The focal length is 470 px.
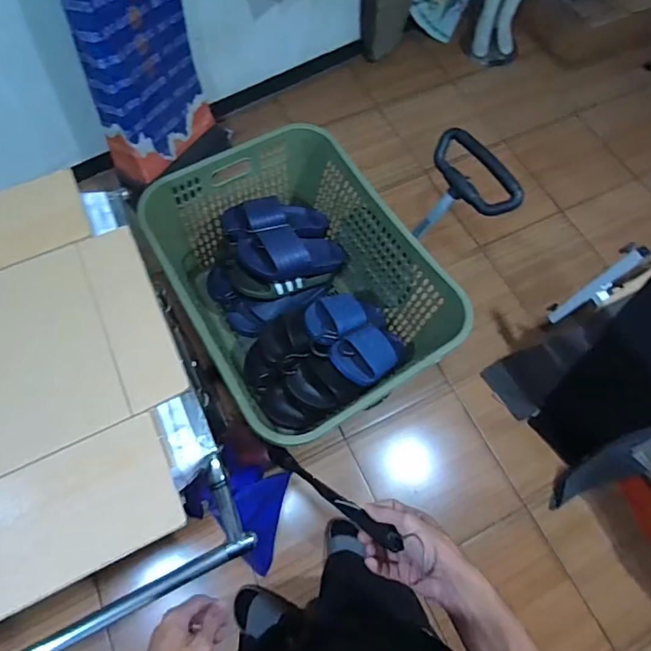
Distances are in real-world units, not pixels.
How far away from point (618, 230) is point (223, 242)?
1714mm

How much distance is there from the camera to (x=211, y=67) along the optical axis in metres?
1.719

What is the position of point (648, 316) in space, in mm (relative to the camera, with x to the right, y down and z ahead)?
(769, -27, 1174)

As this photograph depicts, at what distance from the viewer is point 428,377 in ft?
5.272

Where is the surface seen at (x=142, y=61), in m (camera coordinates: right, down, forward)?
(-0.576, -0.832, 1.378)

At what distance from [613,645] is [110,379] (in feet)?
5.003

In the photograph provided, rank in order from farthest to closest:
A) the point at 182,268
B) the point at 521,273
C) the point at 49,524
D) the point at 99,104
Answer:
1. the point at 521,273
2. the point at 99,104
3. the point at 182,268
4. the point at 49,524

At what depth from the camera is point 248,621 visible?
130.3cm

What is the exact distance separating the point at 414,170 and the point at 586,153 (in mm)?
796

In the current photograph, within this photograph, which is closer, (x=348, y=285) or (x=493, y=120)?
(x=348, y=285)

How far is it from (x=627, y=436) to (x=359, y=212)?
906mm

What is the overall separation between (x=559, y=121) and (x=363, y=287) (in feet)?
4.933

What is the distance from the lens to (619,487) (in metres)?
1.506

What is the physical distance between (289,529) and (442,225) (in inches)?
47.55

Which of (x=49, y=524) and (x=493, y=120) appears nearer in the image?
(x=49, y=524)

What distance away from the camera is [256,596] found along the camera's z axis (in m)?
1.362

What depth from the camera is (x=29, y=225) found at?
0.612 metres

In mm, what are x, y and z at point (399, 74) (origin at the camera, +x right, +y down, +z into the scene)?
(342, -1173, 2105)

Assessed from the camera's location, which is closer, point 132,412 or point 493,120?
point 132,412

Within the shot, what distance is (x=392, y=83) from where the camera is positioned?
2072mm

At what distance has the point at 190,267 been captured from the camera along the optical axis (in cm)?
106.2

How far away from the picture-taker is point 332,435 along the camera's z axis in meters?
1.537

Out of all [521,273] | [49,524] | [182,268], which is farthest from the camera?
[521,273]
